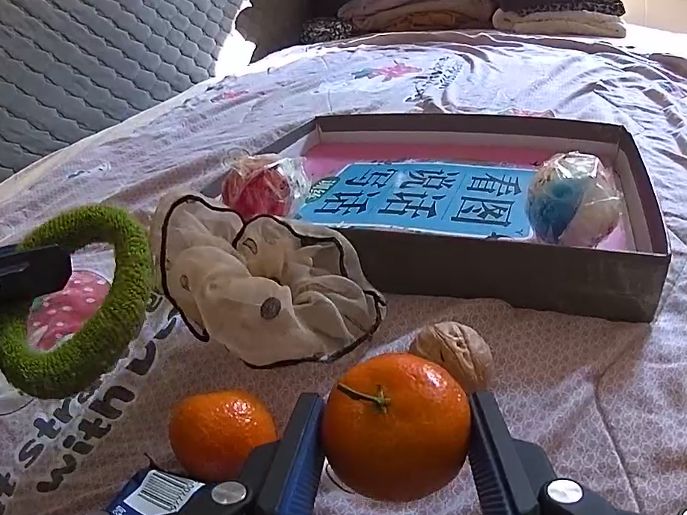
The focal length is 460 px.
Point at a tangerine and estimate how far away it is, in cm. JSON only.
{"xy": [396, 416], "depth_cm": 10.2}
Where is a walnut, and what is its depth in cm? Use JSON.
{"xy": [454, 345], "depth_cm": 16.7}
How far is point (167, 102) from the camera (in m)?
0.78
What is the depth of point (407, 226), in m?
0.29
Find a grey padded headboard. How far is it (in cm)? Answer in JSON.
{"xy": [114, 25], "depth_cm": 70.8}
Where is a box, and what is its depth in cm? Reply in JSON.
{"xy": [617, 285], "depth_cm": 19.7}
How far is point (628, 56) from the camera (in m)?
0.69
